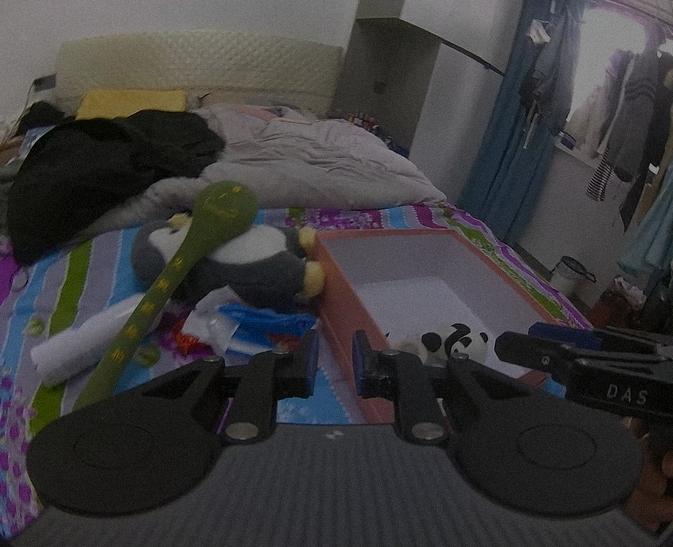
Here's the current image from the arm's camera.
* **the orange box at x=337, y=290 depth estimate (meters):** 0.43
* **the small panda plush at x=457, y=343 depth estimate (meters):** 0.42
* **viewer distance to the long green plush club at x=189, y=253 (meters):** 0.40
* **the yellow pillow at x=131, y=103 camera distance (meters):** 1.25
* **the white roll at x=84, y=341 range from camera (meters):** 0.30
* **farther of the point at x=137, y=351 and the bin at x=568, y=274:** bin at x=568, y=274
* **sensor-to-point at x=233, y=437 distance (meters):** 0.06
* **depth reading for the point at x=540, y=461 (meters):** 0.04
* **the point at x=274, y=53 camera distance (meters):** 1.59
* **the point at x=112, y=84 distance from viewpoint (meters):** 1.23
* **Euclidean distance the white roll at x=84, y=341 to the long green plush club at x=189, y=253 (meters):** 0.20
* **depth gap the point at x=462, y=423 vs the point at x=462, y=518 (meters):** 0.04
